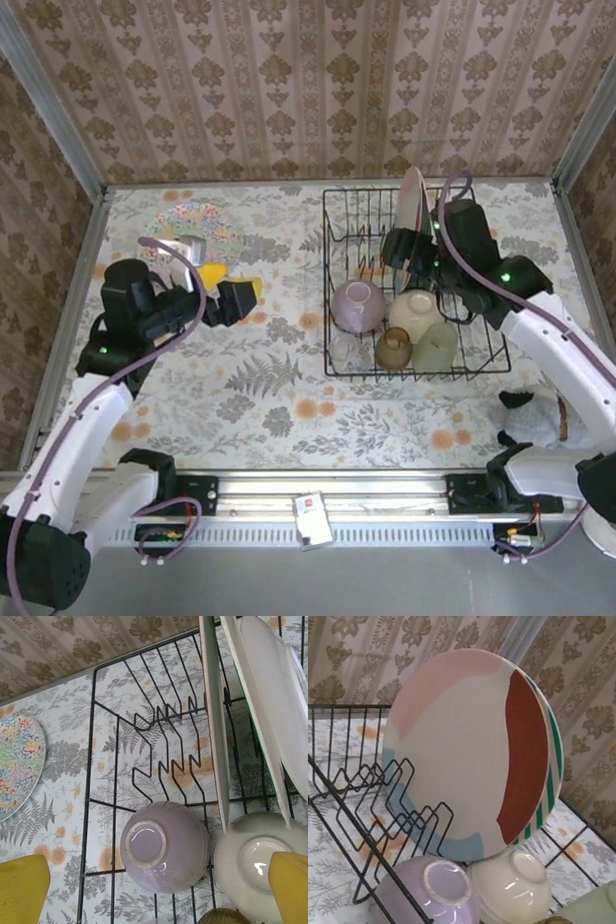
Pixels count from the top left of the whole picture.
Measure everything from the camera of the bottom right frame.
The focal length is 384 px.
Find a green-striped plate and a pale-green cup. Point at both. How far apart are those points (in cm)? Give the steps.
Green-striped plate: pixel (551, 765), depth ≈ 38.3 cm
Pale-green cup: pixel (609, 917), depth ≈ 38.7 cm
Difference in the image plane ≈ 16.6 cm
Depth difference = 38.7 − 38.3 = 0.4 cm
Straight-line distance = √(difference in the image plane² + depth difference²) = √(16.6² + 0.4²) = 16.6 cm
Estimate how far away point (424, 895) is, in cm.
35.4
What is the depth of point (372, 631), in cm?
62.0
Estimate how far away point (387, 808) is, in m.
0.549
